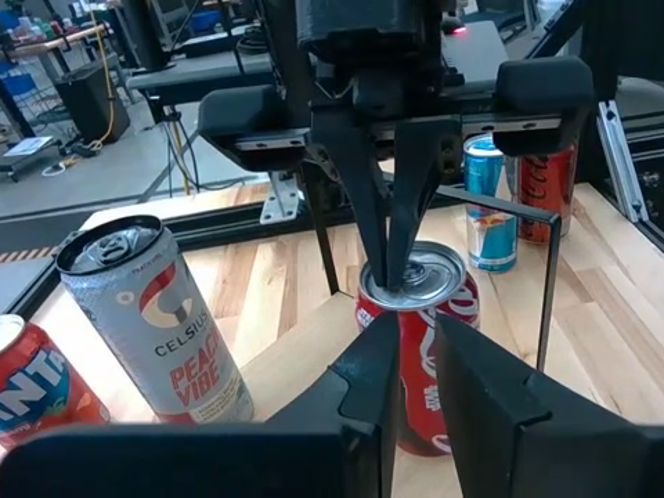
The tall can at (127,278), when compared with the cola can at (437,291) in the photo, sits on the left.
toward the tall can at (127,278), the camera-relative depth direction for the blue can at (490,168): closer
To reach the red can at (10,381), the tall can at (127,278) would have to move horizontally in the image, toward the left.
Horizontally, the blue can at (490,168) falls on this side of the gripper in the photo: right
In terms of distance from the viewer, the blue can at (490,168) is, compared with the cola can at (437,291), farther.
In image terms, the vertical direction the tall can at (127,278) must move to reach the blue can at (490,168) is up.
